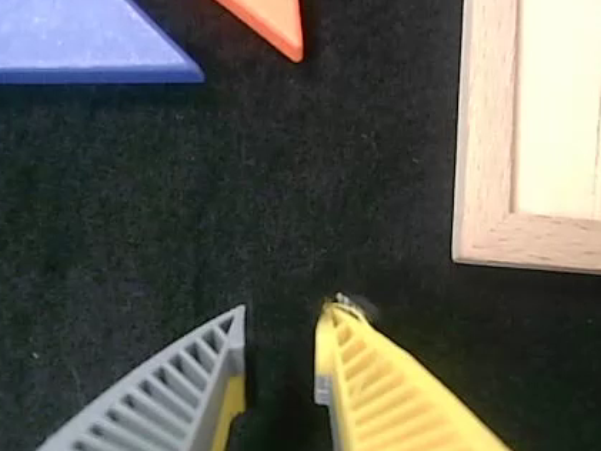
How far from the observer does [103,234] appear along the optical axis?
14.0 cm

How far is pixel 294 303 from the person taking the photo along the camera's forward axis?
138 millimetres

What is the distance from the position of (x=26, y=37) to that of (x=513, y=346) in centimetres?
12.1

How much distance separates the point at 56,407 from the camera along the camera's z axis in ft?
0.447

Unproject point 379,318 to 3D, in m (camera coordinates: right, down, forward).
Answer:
(0.017, 0.020, 0.137)

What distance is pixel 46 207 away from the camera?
0.141 meters

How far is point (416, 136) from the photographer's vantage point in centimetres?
14.1

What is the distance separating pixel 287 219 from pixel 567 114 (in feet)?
0.209

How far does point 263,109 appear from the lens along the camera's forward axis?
143 mm

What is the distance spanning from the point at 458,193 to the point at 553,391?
0.045 m

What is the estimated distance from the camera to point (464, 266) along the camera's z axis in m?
0.138

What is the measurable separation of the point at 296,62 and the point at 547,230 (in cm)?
6.4

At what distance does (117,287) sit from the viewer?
139 mm

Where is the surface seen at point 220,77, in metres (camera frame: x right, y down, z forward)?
(-0.018, -0.033, 0.144)

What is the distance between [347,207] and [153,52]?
5.2 cm

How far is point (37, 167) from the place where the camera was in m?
0.142

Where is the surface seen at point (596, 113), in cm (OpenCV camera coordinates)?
(6.3, -2.4, 14.1)

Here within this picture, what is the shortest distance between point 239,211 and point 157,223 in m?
0.018
